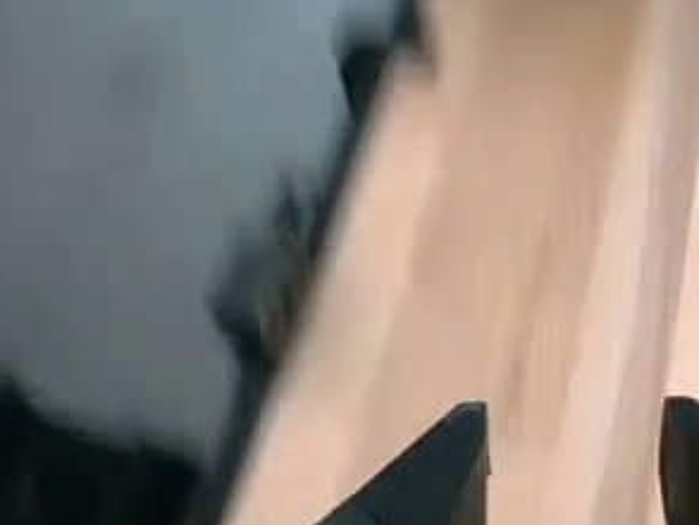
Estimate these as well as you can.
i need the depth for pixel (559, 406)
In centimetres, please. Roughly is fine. 36cm.
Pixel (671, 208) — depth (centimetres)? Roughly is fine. 40cm.
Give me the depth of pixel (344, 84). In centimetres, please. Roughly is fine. 49cm.
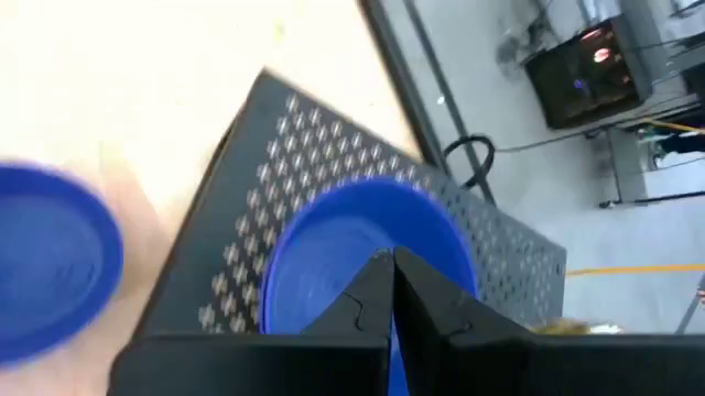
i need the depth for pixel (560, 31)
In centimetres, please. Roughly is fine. 222cm.
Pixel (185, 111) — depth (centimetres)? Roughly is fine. 32cm.
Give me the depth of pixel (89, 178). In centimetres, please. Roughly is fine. 27cm.
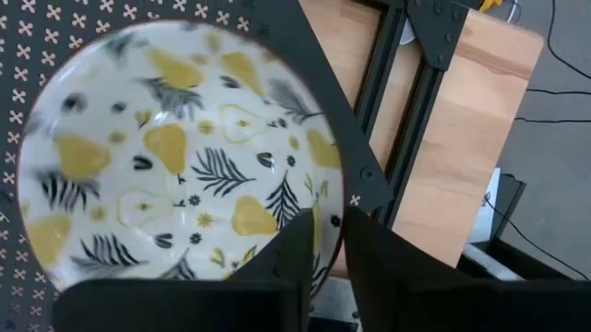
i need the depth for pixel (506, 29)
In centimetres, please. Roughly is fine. 32cm.
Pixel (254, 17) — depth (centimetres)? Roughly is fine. 16cm.
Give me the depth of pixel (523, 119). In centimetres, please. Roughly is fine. 119cm.
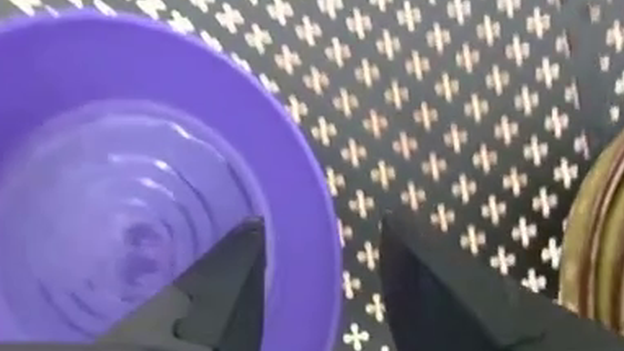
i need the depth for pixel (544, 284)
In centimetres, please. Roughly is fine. 18cm.
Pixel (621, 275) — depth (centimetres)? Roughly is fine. 12cm.
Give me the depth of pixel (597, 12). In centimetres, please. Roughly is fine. 19cm.
